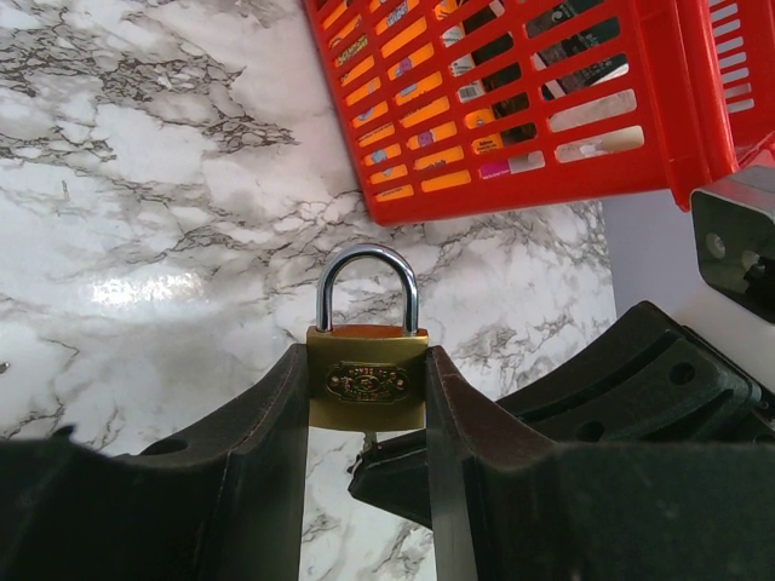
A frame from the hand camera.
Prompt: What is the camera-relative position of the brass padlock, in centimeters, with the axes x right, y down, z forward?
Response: (-0.7, 2.2, 14.1)

